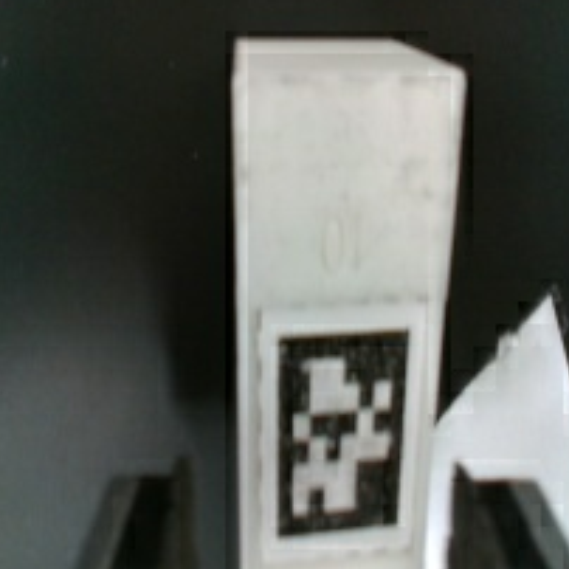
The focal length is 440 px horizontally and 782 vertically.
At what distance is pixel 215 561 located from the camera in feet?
0.346

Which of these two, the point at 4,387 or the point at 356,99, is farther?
the point at 4,387

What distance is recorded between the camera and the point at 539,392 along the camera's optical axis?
0.343 ft

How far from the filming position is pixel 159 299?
91mm

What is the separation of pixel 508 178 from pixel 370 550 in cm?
5.4

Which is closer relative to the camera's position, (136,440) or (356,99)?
(356,99)

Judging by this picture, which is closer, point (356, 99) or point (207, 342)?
point (356, 99)

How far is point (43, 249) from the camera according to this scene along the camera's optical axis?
0.087 meters

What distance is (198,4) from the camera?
8.0cm

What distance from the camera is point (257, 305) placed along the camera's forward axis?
61mm

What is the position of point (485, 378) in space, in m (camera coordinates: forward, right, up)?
(0.102, 0.047, -0.012)

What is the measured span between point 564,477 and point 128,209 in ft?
0.359

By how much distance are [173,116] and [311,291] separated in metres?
0.038

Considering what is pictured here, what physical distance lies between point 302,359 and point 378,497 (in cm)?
1.9

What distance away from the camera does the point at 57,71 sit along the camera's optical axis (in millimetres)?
81

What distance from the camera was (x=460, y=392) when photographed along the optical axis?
103 mm

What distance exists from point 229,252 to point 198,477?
0.031 meters

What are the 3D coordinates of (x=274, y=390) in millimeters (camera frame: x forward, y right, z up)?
(64, -1, -9)

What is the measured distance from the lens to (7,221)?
0.085 metres

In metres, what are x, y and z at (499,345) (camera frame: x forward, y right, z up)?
(0.101, 0.049, -0.008)
